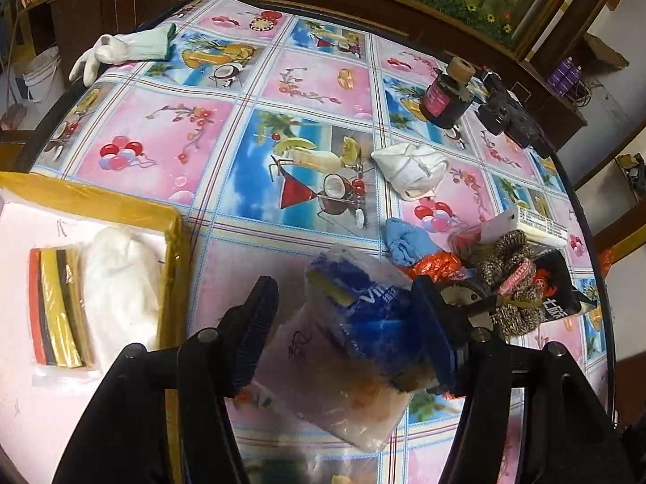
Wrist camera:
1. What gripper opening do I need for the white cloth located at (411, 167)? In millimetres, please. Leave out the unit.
49
